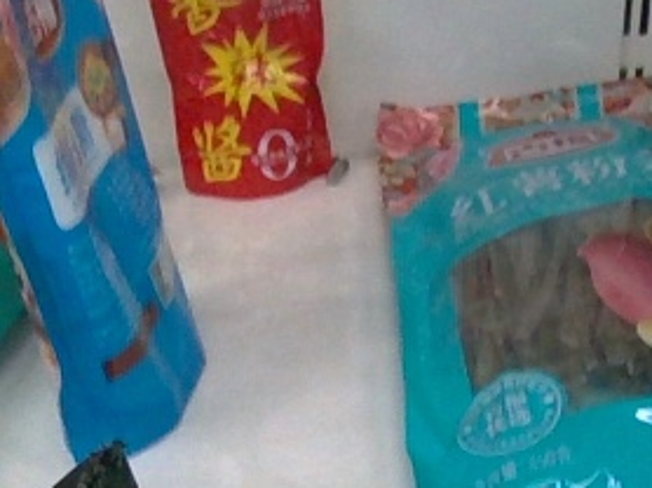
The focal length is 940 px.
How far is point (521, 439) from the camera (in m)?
0.338
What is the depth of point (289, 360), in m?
0.435
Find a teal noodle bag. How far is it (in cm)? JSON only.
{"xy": [632, 381], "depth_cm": 35.0}
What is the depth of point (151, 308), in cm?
38.4
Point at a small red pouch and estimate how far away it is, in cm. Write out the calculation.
Pixel: (235, 5)
Edges: (165, 63), (322, 32)
Span in pixels = sqrt((322 - 165)^2 + (63 - 32)^2) = 160 px
True span: about 9.5 cm
Depth = focal length * true span / span in pixels = 940 * 9.5 / 160 = 55.8 cm
